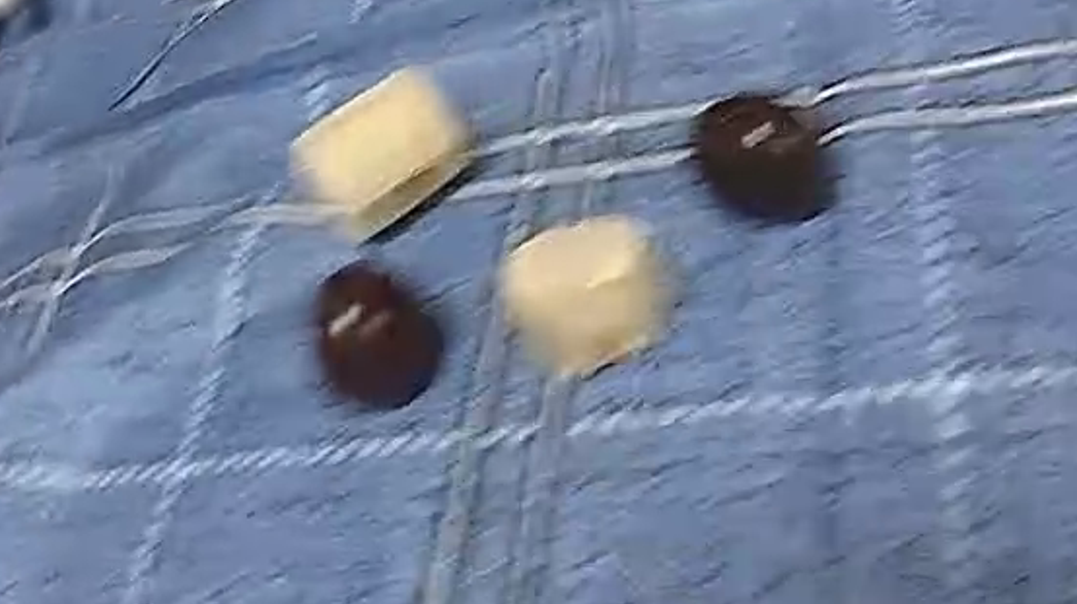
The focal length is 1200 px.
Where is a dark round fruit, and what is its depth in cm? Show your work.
Pixel: (376, 333)
Opposite edges: (319, 287), (422, 390)
Apparent size = √((422 − 319)² + (390 − 287)²) = 146 px
Actual size ≈ 2.8 cm
Depth = focal length × actual size ÷ apparent size = 1200 × 2.8 ÷ 146 = 23.0 cm
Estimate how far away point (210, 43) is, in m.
0.356
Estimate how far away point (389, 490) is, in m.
0.216
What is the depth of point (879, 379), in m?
0.191
